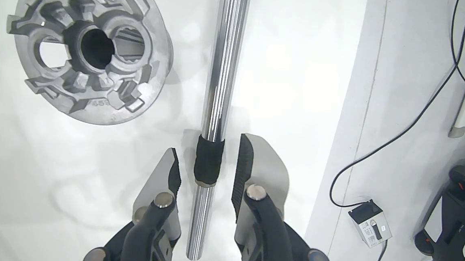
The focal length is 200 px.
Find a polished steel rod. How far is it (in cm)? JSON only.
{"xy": [228, 42], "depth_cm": 10.2}
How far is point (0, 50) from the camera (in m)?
0.12
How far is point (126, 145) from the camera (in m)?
0.15
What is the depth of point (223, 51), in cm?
10.5
